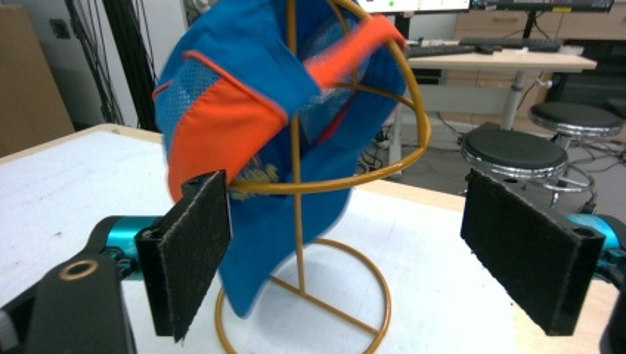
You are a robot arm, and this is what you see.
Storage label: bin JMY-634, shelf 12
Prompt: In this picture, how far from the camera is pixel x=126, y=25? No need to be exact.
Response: About 50 inches

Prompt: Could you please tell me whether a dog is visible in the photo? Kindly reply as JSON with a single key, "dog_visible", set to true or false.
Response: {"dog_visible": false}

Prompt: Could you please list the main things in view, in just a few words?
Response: Blue and orange fabric item, wire stand, gripper, tables, stools

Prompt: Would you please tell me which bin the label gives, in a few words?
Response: Bin JMY-634

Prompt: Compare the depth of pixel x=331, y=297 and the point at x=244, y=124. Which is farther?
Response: Pixel x=331, y=297

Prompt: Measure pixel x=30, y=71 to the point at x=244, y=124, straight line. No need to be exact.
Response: About 82 inches

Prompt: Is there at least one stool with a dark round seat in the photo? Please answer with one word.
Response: Yes

